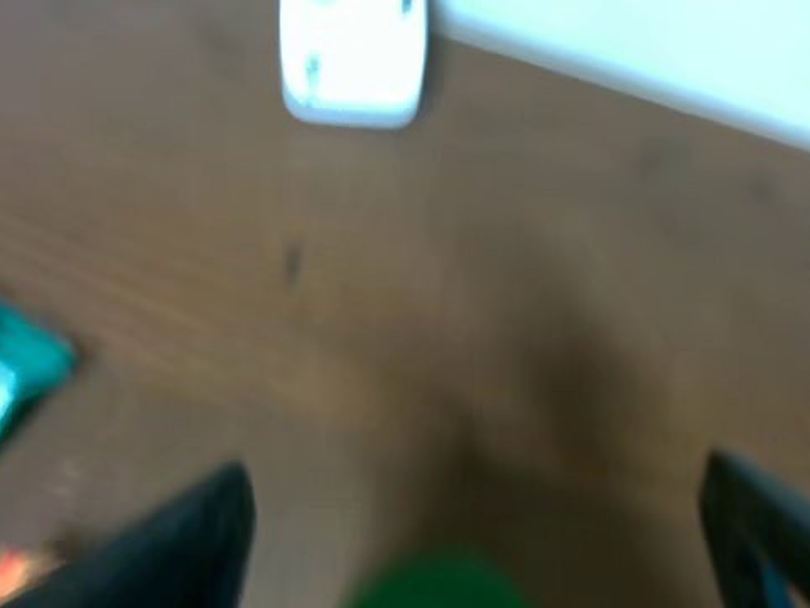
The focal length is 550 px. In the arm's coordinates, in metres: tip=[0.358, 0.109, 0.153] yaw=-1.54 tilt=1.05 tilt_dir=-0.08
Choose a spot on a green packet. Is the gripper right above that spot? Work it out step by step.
Green packet: pixel (0, 360)
Spot straight below the gripper: (391, 605)
Gap right in the image: about -0.175 m
Gap up in the image: about 0.083 m
Image right, in the arm's axes = (cos(yaw), sin(yaw)) = (cos(-1.54), sin(-1.54)) = (0.031, -1.000)
Image up, in the arm's axes = (-sin(yaw), cos(yaw)) = (1.000, 0.031)
Move = gap right * image right + gap up * image up = -0.175 * (0.031, -1.000) + 0.083 * (1.000, 0.031) = (0.078, 0.178) m
Target = tip + move = (0.358, 0.109) + (0.078, 0.178) = (0.436, 0.287) m
Distance to move = sqrt(0.078^2 + 0.178^2) = 0.194 m
Lined up (within 0.02 m)? 0.194 >= 0.02, so no
